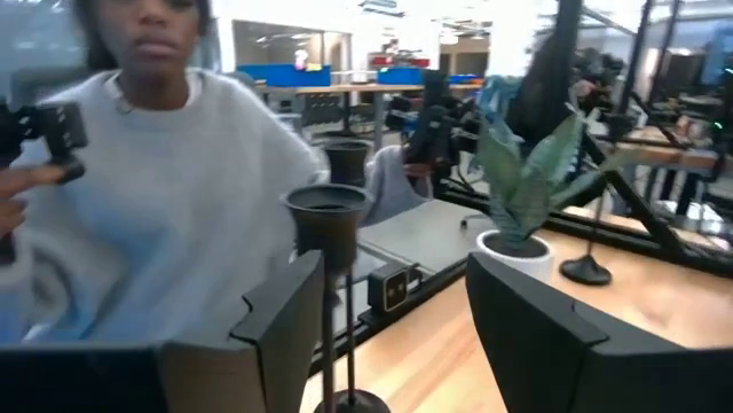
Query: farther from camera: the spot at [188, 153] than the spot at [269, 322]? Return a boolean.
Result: true
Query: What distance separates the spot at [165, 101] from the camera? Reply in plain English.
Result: It's 52.6cm away.
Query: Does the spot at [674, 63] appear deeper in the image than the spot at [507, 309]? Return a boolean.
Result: true
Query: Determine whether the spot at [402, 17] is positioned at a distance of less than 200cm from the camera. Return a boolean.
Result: false
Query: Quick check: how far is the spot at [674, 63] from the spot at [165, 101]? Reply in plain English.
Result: Best guess: 320.9cm.
